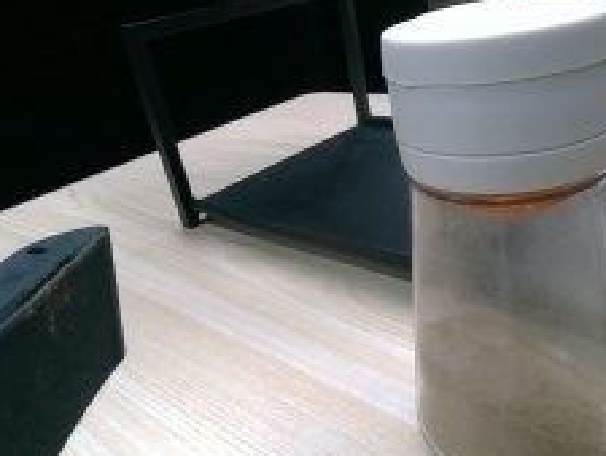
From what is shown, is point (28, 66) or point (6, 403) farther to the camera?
point (28, 66)

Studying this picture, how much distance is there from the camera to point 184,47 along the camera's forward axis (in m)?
1.530

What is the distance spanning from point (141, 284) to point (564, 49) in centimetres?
28.0

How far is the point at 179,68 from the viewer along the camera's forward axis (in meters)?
1.535

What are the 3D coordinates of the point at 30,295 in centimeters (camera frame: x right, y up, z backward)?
(-3.3, -0.8, -7.3)

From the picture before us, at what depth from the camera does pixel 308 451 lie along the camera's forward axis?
201 mm

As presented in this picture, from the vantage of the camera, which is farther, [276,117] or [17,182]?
[17,182]

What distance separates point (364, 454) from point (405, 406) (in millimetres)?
26

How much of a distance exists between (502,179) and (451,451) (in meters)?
0.091

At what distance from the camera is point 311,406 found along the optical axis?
0.729ft

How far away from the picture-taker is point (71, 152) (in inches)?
54.41

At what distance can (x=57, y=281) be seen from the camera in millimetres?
78

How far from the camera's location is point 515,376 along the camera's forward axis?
0.499 ft

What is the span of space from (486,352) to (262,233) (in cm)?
23.6

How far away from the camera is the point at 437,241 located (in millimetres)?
148

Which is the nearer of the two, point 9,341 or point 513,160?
point 9,341

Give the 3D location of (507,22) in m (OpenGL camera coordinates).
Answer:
(0.045, 0.045, -0.125)

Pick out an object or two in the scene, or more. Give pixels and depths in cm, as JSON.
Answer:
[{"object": "shaker", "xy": [515, 246], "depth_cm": 13.9}]
